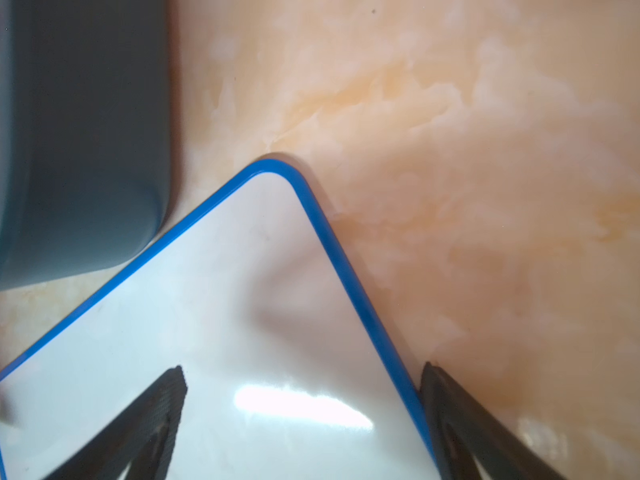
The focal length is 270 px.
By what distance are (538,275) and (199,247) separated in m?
0.138

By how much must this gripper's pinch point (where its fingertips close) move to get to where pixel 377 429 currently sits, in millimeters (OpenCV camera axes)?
(30, 20, 13)

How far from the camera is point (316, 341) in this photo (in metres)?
0.116

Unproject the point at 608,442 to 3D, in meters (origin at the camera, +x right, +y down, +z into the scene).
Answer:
(0.086, 0.057, 0.090)

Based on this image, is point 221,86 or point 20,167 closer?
point 20,167

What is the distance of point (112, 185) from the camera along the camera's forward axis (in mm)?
98

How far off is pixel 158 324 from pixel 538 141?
0.182 m

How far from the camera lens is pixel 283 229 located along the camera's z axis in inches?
4.73

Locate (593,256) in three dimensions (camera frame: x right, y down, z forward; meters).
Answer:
(0.084, 0.005, 0.091)

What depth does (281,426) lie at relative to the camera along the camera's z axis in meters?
0.121

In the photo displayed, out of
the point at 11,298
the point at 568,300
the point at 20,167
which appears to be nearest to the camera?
the point at 20,167

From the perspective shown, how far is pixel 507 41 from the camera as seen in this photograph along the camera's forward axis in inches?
3.77

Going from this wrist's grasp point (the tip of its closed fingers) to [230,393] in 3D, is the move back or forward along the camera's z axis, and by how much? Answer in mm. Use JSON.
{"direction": "forward", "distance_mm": 32}

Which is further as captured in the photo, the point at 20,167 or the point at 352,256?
the point at 352,256

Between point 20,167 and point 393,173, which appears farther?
point 393,173

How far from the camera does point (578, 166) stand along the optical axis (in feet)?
0.299

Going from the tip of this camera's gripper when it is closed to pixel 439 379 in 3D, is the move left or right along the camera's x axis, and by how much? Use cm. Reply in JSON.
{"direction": "right", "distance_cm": 4.4}

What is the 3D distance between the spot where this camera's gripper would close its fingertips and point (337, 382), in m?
0.024

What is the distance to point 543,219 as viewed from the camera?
0.094 metres

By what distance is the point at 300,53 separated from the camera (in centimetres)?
11.7

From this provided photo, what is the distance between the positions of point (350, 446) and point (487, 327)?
0.069m

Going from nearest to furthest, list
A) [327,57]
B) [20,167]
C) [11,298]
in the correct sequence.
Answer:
1. [20,167]
2. [327,57]
3. [11,298]

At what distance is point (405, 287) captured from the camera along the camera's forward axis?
0.348 ft

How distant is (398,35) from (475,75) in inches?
1.25

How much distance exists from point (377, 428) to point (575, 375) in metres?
0.067

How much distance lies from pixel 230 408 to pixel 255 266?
0.217ft

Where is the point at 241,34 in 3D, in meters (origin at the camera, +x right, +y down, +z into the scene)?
(-0.038, -0.092, 0.125)
